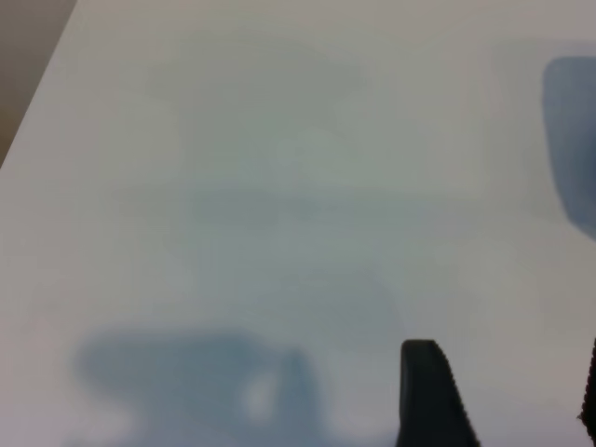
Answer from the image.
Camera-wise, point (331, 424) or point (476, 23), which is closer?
Point (331, 424)
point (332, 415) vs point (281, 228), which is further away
Point (281, 228)
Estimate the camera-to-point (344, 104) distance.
417 mm
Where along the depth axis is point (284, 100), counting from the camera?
416 mm
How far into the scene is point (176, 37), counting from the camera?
448 mm
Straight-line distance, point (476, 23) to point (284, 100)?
220 mm
